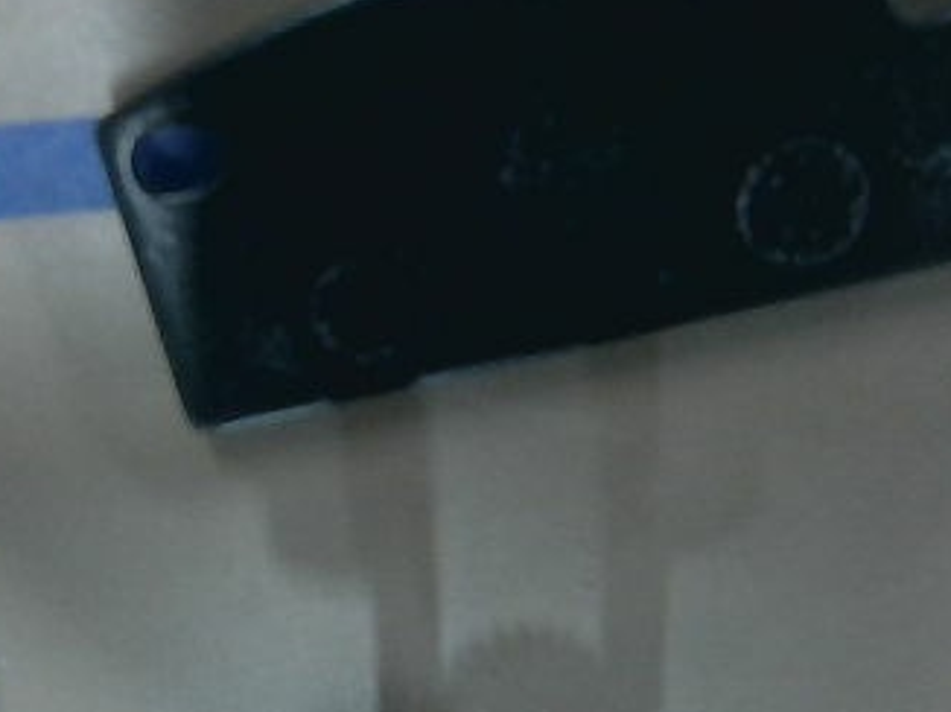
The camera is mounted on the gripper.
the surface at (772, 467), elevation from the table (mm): 0
